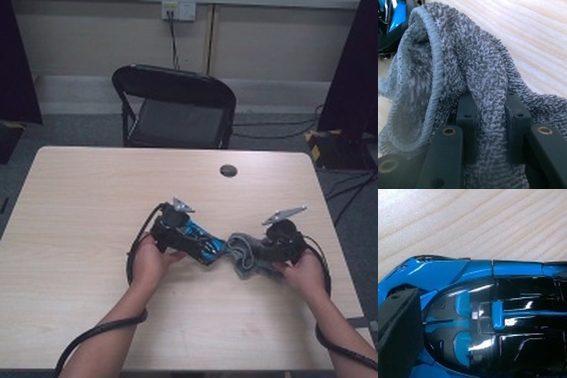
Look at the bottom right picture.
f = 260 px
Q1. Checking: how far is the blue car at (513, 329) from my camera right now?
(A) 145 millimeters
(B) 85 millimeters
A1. (B)

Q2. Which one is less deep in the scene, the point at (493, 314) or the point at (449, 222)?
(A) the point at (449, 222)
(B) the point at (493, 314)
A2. (B)

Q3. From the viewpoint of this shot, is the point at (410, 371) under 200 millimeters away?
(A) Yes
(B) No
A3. (A)

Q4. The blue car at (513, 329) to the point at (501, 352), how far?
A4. 9 millimeters.

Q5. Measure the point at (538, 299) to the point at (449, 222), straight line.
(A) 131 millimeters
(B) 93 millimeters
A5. (B)

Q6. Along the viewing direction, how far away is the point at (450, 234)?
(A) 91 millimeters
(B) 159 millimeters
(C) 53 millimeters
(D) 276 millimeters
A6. (B)

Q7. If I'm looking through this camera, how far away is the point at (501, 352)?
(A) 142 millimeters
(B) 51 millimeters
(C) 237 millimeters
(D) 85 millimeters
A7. (D)

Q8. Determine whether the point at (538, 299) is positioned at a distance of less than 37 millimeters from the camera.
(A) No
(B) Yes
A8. (A)

